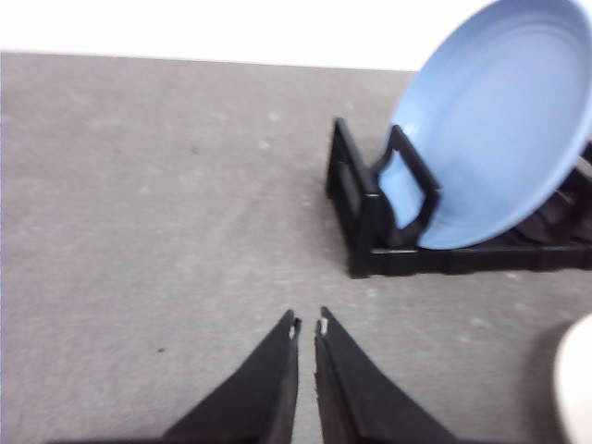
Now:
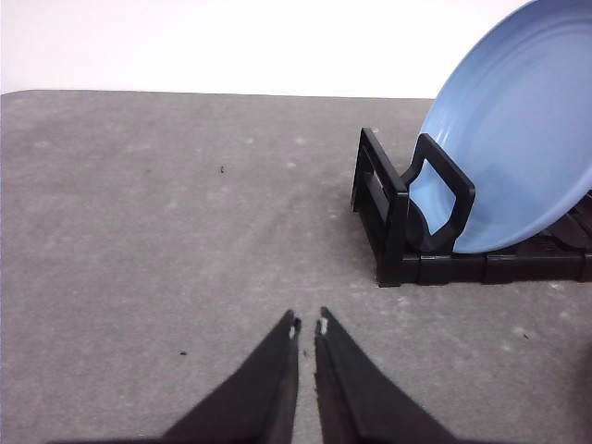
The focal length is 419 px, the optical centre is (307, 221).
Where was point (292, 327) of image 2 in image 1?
on the gripper
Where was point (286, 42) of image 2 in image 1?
out of view
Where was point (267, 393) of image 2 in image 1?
on the gripper
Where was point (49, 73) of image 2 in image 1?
out of view
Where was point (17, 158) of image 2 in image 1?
out of view
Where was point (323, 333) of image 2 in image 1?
on the gripper
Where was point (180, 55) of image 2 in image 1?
out of view
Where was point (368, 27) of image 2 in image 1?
out of view
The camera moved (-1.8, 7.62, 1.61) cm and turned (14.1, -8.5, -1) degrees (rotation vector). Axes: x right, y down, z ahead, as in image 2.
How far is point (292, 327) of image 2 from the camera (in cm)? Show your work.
Match in image 1: it moves with the camera, so can't triangulate
Depth by eye ≈ 11.4 cm
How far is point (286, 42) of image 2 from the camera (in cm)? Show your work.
Match in image 1: out of view, so can't triangulate
Depth by eye ≈ 65.5 cm
